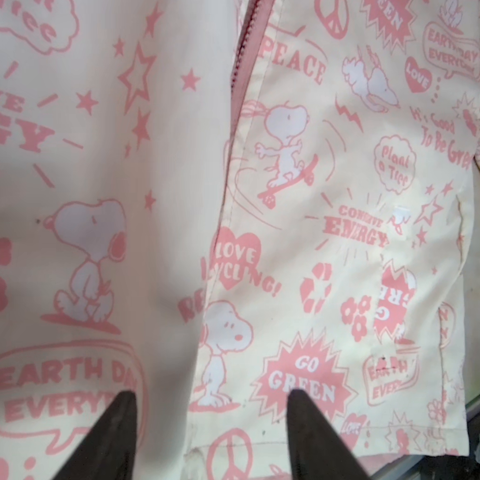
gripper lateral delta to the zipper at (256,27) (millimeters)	25 to the right
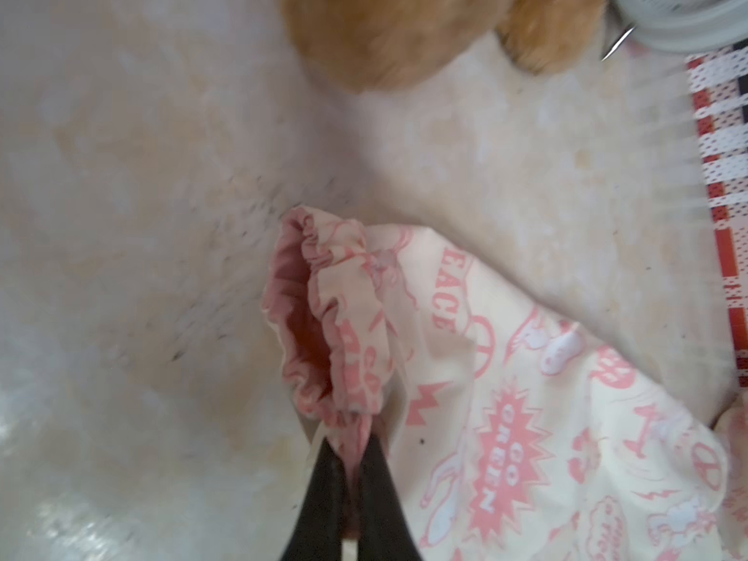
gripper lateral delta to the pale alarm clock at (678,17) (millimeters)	212 to the right
